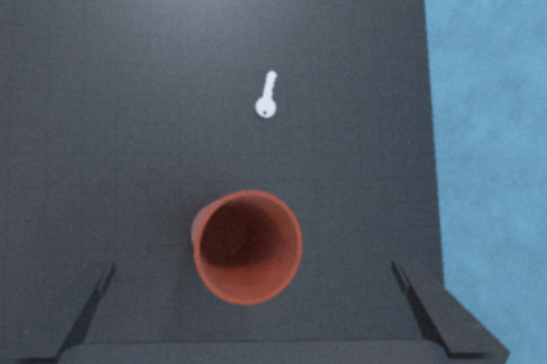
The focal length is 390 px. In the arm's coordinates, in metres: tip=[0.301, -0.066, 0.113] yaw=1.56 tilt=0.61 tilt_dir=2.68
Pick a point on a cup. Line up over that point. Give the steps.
Cup: pixel (246, 246)
Going straight down, the gripper lands at: (198, 228)
Offset right in the picture ≈ 0.046 m
Offset up in the picture ≈ -0.022 m
Picture right, in the arm's axes = (cos(yaw), sin(yaw)) = (cos(1.56), sin(1.56)) = (0.011, 1.000)
Picture up, in the arm's axes = (-sin(yaw), cos(yaw)) = (-1.000, 0.011)
Move = offset right × picture right + offset up × picture up = 0.046 × (0.011, 1.000) + (-0.022) × (-1.000, 0.011) = (0.023, 0.046) m
New position = tip + move = (0.301, -0.066) + (0.023, 0.046) = (0.324, -0.020) m
Length of the move = √(0.023² + 0.046²) = 0.051 m
Lined up to begin with (within 0.02 m)? 0.051 ≥ 0.02, so no
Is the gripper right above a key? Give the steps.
Key: pixel (267, 98)
Going straight down, the gripper lands at: (198, 228)
Offset right in the picture ≈ 0.070 m
Offset up in the picture ≈ 0.112 m
Picture right, in the arm's axes = (cos(yaw), sin(yaw)) = (cos(1.56), sin(1.56)) = (0.011, 1.000)
Picture up, in the arm's axes = (-sin(yaw), cos(yaw)) = (-1.000, 0.011)
Move = offset right × picture right + offset up × picture up = 0.070 × (0.011, 1.000) + 0.112 × (-1.000, 0.011) = (-0.111, 0.071) m
New position = tip + move = (0.301, -0.066) + (-0.111, 0.071) = (0.190, 0.005) m
Length of the move = √((-0.111)² + 0.071²) = 0.132 m
Lined up (within 0.02 m)? 0.132 ≥ 0.02, so no
